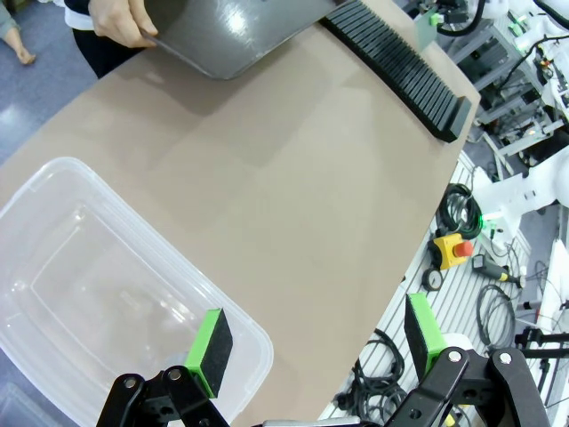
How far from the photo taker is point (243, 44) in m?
0.434

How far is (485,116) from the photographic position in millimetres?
2261

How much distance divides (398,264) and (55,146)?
59.0cm

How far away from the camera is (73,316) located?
0.338 m

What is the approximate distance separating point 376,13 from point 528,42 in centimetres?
186.3

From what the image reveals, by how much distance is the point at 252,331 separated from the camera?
1.059ft

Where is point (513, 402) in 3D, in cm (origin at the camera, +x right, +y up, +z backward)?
(6.9, -5.6, -6.8)

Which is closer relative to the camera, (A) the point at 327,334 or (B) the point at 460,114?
(A) the point at 327,334

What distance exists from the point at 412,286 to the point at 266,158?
1.555ft

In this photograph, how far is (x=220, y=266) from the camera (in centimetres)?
43.0

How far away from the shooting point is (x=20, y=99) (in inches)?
44.82

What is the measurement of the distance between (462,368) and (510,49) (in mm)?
2491

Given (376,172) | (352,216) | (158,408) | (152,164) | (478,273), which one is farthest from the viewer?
(478,273)

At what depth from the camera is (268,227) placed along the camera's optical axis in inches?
18.53

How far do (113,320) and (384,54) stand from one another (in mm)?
738

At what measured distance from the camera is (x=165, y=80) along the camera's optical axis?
46.5 centimetres

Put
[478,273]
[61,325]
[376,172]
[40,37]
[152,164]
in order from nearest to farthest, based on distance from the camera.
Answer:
1. [61,325]
2. [152,164]
3. [376,172]
4. [478,273]
5. [40,37]

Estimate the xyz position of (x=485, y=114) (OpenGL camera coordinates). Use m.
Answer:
(1.701, 0.879, -2.262)

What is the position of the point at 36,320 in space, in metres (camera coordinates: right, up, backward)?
(-0.321, -0.132, -0.314)

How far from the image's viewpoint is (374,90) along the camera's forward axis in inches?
25.04

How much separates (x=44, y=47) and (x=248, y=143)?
5.462 ft

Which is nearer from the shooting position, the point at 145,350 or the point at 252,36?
the point at 145,350

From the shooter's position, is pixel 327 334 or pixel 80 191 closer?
pixel 80 191
